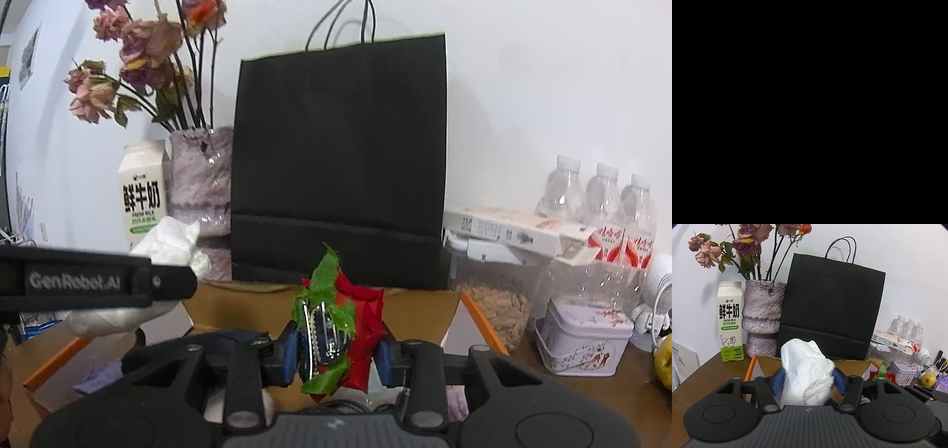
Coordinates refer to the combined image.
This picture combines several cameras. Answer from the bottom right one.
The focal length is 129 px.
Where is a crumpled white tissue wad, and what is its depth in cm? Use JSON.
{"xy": [806, 362], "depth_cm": 13.9}
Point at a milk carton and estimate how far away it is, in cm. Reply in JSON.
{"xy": [729, 322], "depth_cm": 30.3}
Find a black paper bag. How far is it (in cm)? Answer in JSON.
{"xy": [830, 307], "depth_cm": 31.8}
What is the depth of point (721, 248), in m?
0.208
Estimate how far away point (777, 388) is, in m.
0.105
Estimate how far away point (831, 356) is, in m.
0.357
